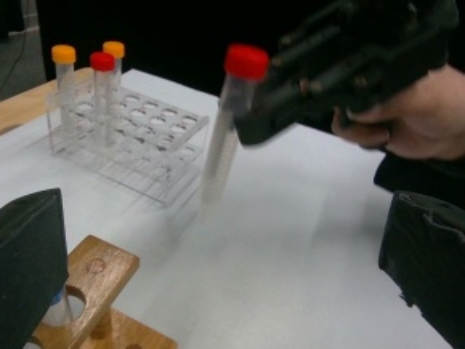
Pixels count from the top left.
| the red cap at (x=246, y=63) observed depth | 174 millimeters. |
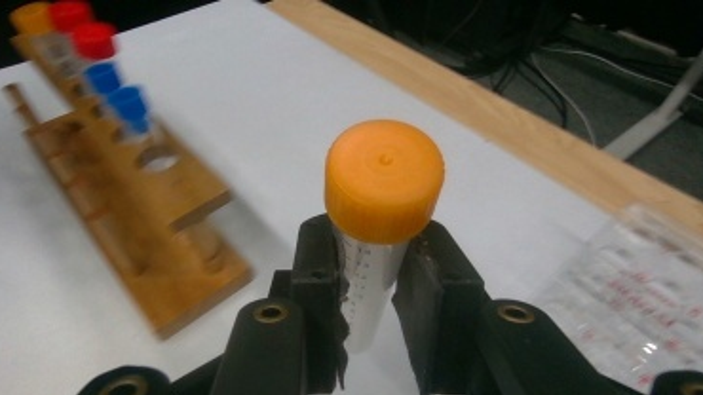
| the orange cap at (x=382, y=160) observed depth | 58 millimeters. |
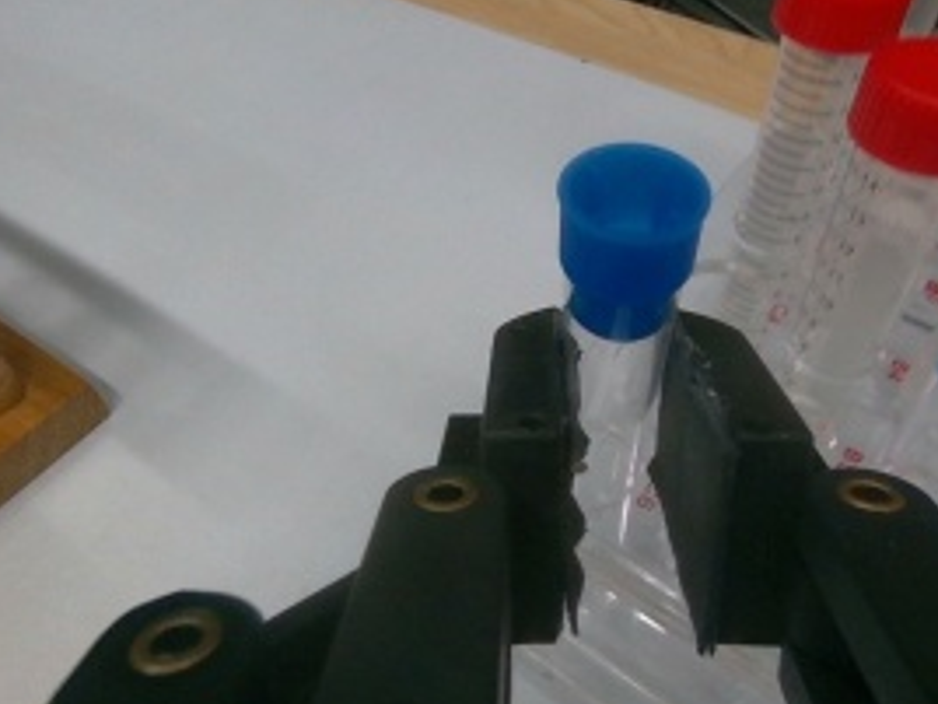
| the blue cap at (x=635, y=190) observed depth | 71 millimeters. |
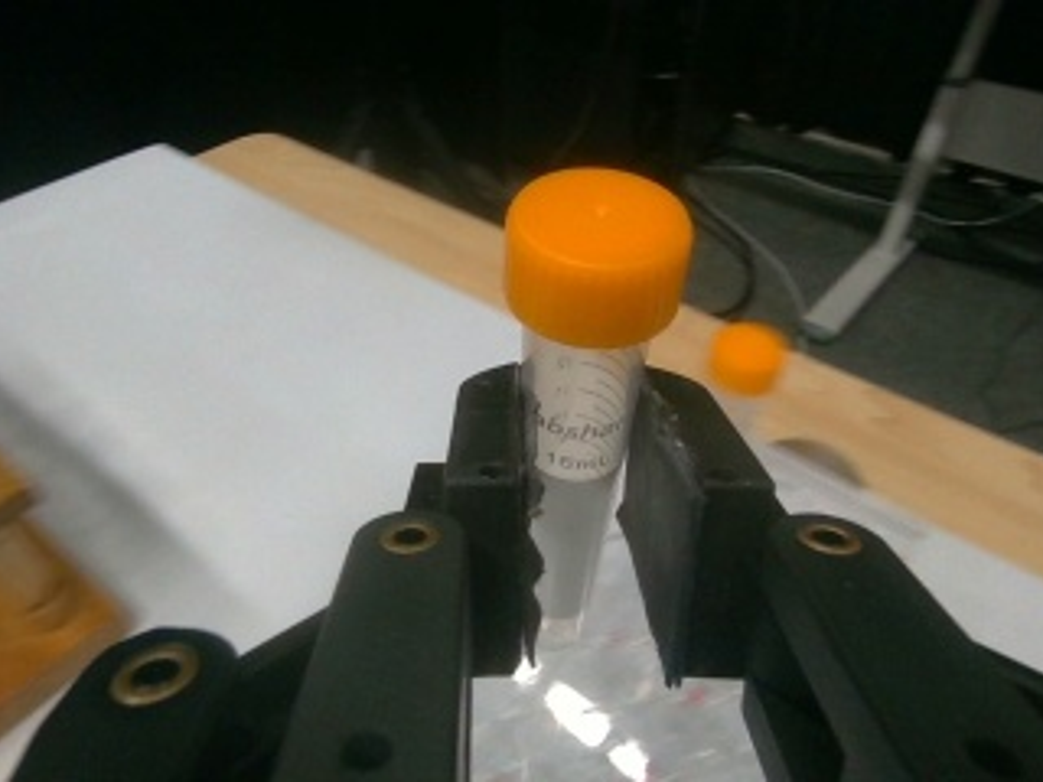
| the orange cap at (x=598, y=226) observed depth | 63 millimeters. |
